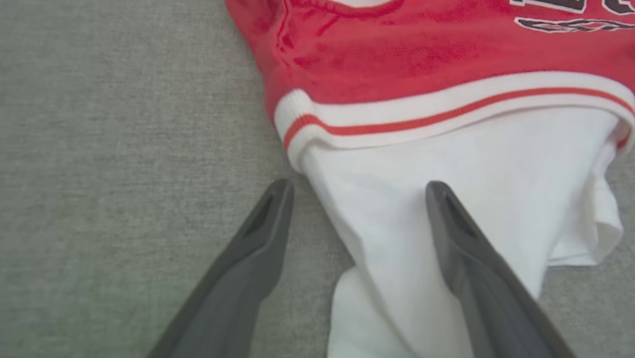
* **the spot at pixel column 479, row 284 depth value:** 6.7 cm
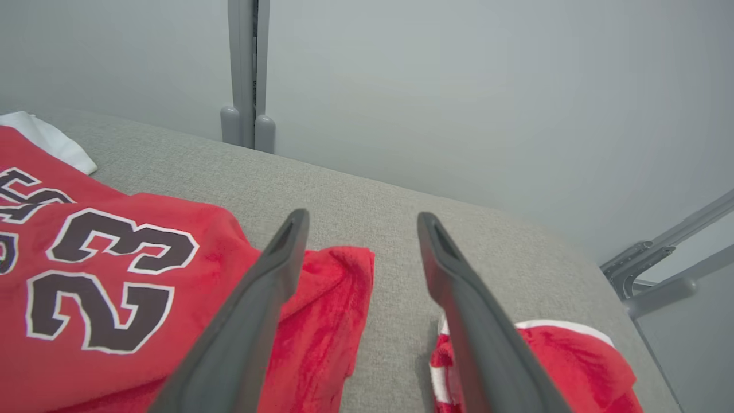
* **the spot at pixel column 271, row 293 depth value:** 7.4 cm
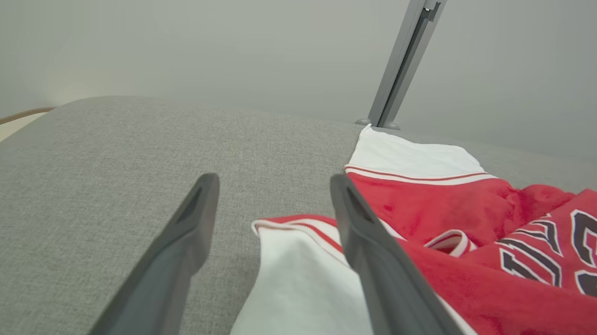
* **the spot at pixel column 61, row 48 depth value:** 60.9 cm
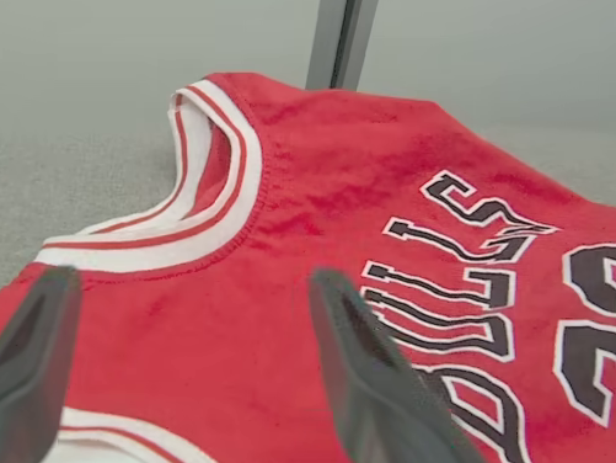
* **the spot at pixel column 308, row 139 depth value:** 31.6 cm
